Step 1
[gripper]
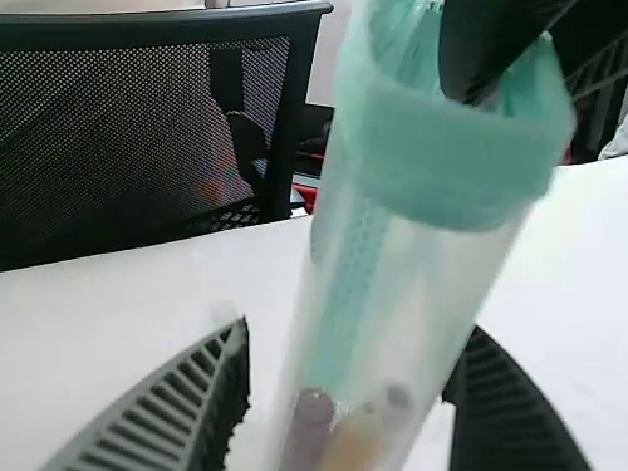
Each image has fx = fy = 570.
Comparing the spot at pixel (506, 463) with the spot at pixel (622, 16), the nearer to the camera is the spot at pixel (506, 463).
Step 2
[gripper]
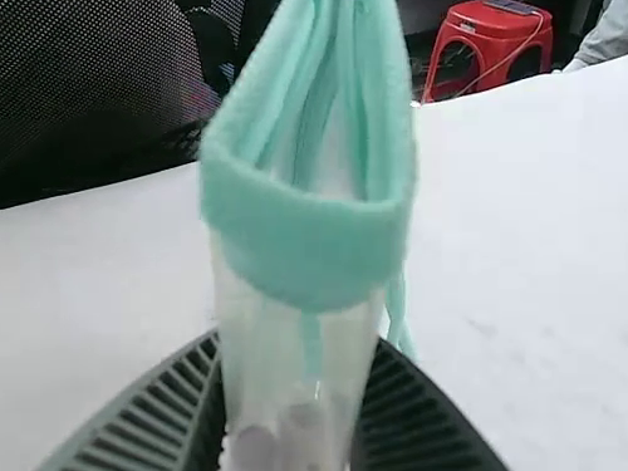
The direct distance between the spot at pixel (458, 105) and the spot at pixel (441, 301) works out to 227 millimeters.
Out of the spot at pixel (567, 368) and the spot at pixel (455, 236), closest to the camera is the spot at pixel (567, 368).
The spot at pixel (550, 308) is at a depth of 313 millimeters.
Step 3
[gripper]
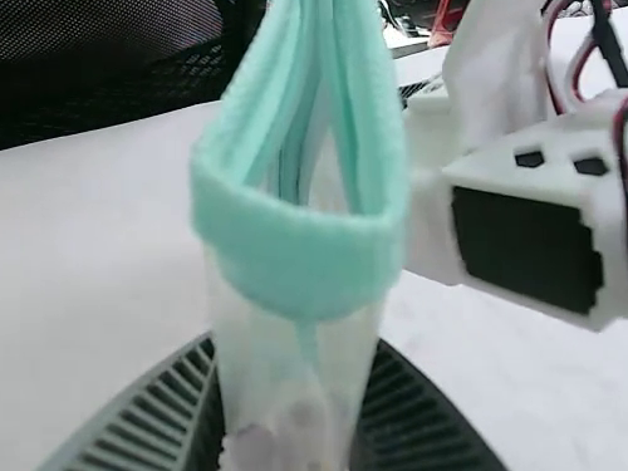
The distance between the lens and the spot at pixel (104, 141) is 382 millimeters.
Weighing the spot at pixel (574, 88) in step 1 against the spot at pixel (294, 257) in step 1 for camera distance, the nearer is the spot at pixel (574, 88) in step 1.
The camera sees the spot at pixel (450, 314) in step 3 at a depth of 289 millimeters.
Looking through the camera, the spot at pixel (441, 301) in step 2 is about 321 millimeters away.
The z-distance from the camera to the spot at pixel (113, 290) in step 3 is 303 millimeters.
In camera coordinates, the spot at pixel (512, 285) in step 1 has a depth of 378 millimeters.
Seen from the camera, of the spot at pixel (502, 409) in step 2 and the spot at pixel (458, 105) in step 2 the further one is the spot at pixel (458, 105) in step 2.
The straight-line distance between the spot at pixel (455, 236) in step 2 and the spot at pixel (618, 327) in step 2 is 101 millimeters.
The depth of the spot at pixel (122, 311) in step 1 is 384 millimeters.
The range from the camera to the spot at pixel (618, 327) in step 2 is 301 millimeters.
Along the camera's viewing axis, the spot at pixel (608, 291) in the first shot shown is 367 millimeters out.
